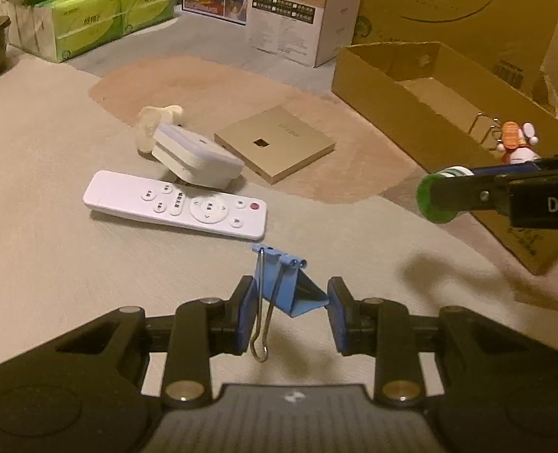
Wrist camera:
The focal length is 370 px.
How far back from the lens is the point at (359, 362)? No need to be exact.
223 mm
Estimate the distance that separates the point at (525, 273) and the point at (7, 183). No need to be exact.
495 mm
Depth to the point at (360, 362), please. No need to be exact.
223 mm
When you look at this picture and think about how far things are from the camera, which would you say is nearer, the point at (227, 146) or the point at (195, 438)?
The point at (195, 438)
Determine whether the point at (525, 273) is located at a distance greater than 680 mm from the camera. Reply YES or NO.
NO
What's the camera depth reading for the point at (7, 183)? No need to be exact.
287 mm
